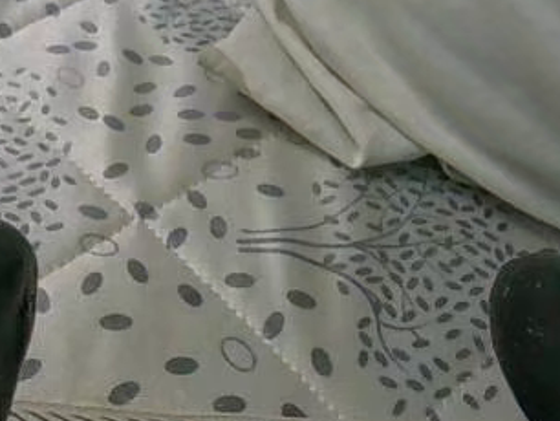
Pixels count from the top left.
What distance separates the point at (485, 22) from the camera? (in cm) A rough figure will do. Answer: 22 cm
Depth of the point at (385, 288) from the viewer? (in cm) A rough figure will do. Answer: 23 cm
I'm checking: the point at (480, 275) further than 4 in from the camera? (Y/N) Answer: Y
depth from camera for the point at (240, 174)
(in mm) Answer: 252 mm
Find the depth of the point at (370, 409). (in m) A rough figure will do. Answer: 0.21 m
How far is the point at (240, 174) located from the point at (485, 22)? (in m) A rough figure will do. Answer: 0.09 m
